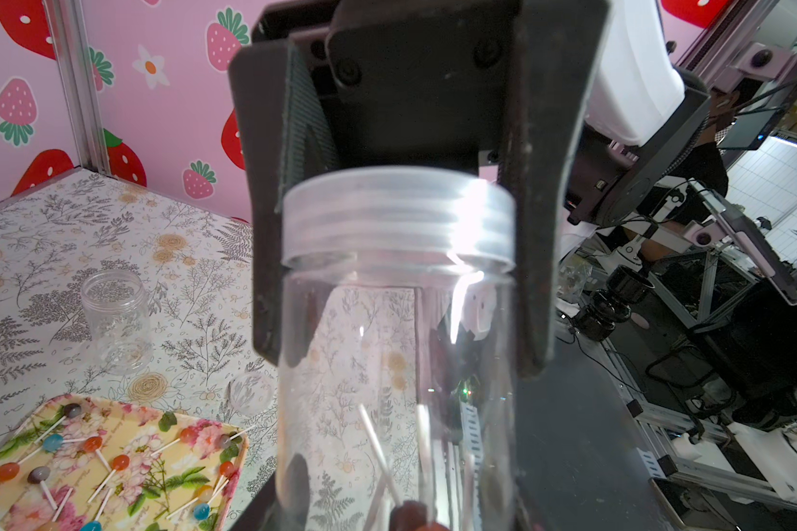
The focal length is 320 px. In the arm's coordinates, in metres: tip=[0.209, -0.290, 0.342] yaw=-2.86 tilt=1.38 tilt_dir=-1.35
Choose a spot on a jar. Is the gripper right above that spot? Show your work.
Jar: at (396, 366)
Going straight down, the gripper lands: below the picture
Gap right in the picture ≈ -0.015 m
Gap up in the picture ≈ -0.004 m
Picture right, in the arm's axes = (cos(yaw), sin(yaw)) = (cos(-2.86), sin(-2.86)) = (-0.961, -0.278)
Picture up, in the arm's axes = (-sin(yaw), cos(yaw)) = (0.278, -0.961)
Move = gap right × picture right + gap up × picture up = -0.015 × (-0.961, -0.278) + (-0.004) × (0.278, -0.961) = (0.013, 0.008) m
Goal = tip + move = (0.209, -0.290) + (0.013, 0.008) = (0.222, -0.282) m
Distance to move = √(0.013² + 0.008²) = 0.015 m
Lined up (within 0.02 m)? 0.015 < 0.02, so yes
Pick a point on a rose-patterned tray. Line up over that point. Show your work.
Rose-patterned tray: at (159, 481)
Going straight down, the gripper lands: below the picture
Gap right in the picture ≈ -0.158 m
Gap up in the picture ≈ 0.102 m
Picture right, in the arm's axes = (cos(yaw), sin(yaw)) = (cos(-2.86), sin(-2.86)) = (-0.961, -0.278)
Picture up, in the arm's axes = (-sin(yaw), cos(yaw)) = (0.278, -0.961)
Move = gap right × picture right + gap up × picture up = -0.158 × (-0.961, -0.278) + 0.102 × (0.278, -0.961) = (0.180, -0.054) m
Goal = tip + move = (0.209, -0.290) + (0.180, -0.054) = (0.389, -0.344) m
Distance to move = √(0.180² + (-0.054)²) = 0.188 m
Lined up before moving (within 0.02 m)? 0.188 ≥ 0.02, so no
